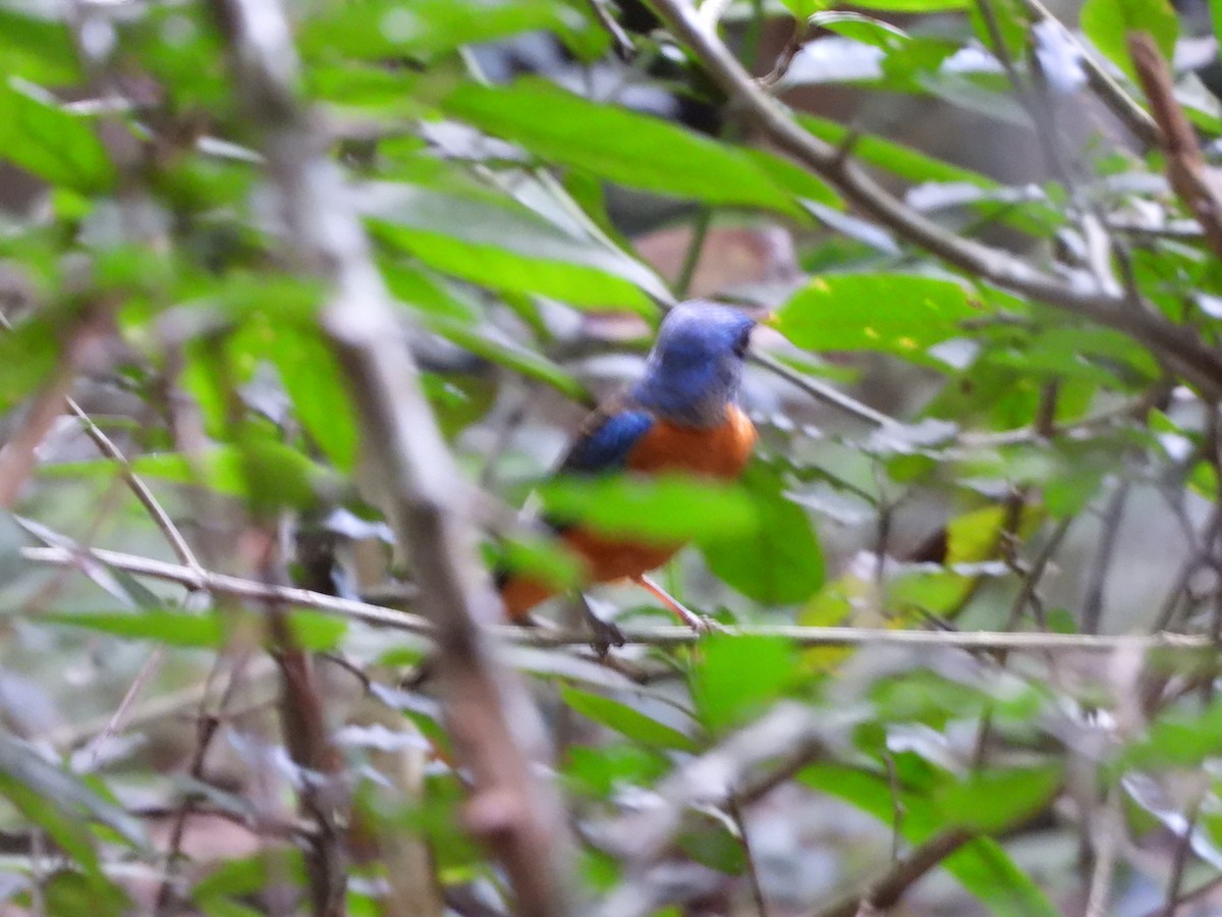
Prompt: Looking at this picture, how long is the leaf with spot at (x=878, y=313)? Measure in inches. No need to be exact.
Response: about 3 in

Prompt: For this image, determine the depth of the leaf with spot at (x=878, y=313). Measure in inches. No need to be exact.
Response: about 36 in

